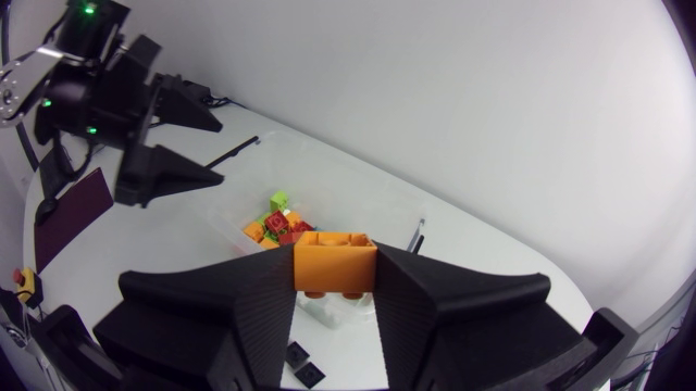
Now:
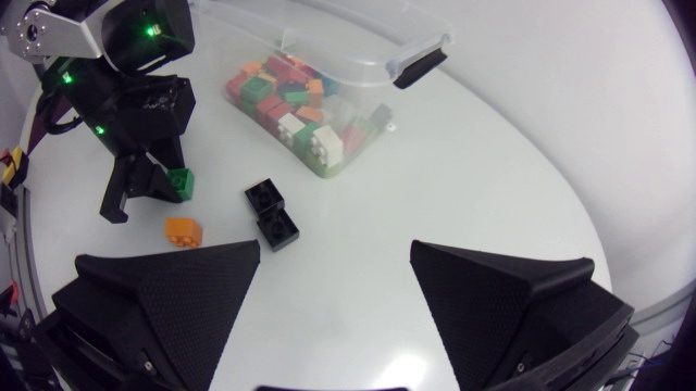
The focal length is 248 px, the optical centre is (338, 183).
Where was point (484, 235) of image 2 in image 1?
hidden
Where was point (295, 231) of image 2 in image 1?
[323, 376]
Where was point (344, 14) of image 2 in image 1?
[331, 185]
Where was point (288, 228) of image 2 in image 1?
[317, 374]
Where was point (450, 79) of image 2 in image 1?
[427, 195]
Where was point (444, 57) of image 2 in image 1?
[422, 237]
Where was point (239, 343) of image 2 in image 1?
out of view
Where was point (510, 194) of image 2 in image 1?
hidden
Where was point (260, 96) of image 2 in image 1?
hidden
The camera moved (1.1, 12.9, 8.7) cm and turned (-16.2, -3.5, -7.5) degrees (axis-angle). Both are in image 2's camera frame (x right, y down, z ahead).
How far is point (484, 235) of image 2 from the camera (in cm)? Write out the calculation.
In image 1: hidden, so can't triangulate
Depth by eye: about 28.8 cm
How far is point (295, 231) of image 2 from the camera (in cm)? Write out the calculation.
In image 1: (323, 376)
Lens distortion: too large to triangulate
Depth by eye: about 23.7 cm
